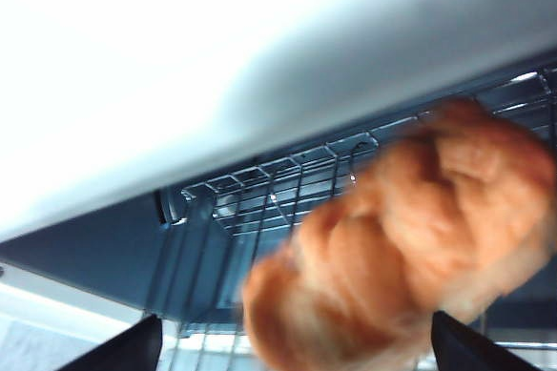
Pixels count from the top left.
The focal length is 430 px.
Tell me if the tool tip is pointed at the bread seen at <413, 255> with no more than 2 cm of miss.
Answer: no
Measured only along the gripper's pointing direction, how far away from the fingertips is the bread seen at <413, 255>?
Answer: about 0.8 cm
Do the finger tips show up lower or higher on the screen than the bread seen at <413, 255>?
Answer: lower
